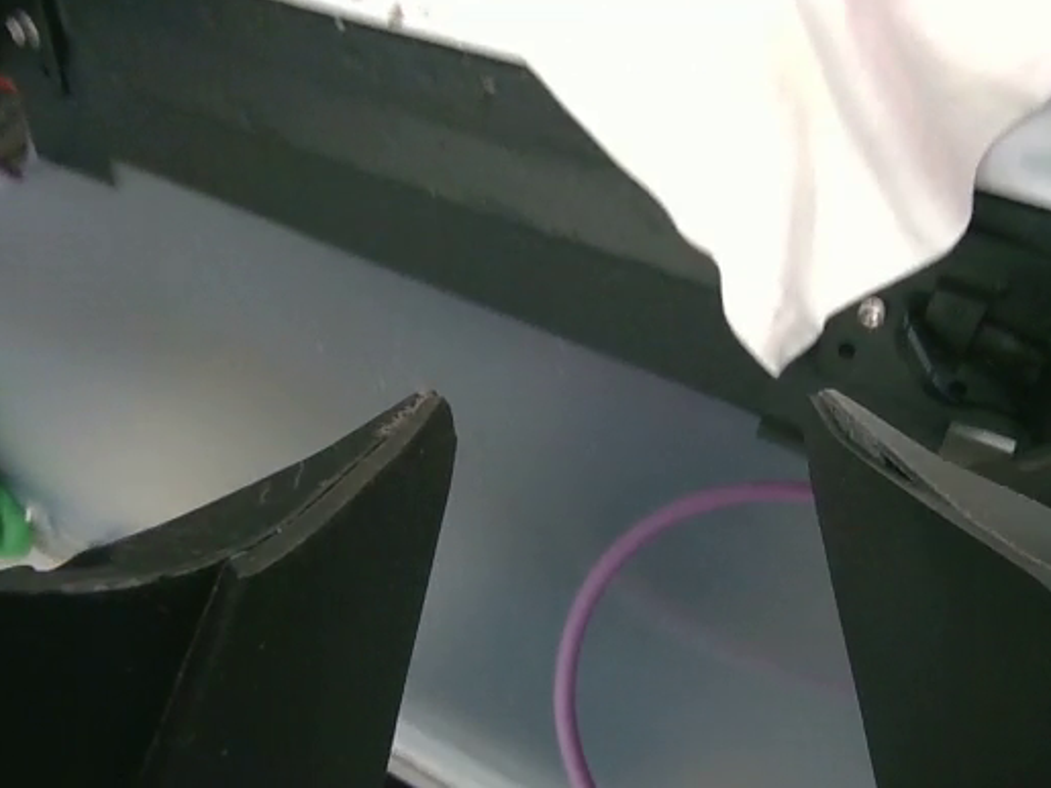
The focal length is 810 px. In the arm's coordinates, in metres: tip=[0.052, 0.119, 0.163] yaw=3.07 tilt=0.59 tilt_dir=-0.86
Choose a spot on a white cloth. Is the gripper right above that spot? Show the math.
White cloth: at (794, 11)
Spot straight below the gripper: (821, 179)
Gap right in the image ≈ -0.015 m
Gap up in the image ≈ 0.053 m
Image right, in the arm's axes = (cos(yaw), sin(yaw)) = (cos(3.07), sin(3.07)) = (-0.997, 0.072)
Image up, in the arm's axes = (-sin(yaw), cos(yaw)) = (-0.072, -0.997)
Move = gap right * image right + gap up * image up = -0.015 * (-0.997, 0.072) + 0.053 * (-0.072, -0.997) = (0.011, -0.054) m
Goal = tip + move = (0.052, 0.119) + (0.011, -0.054) = (0.063, 0.065) m
Distance to move = sqrt(0.011^2 + (-0.054)^2) = 0.055 m
Lined up (within 0.02 m)? 0.055 >= 0.02, so no
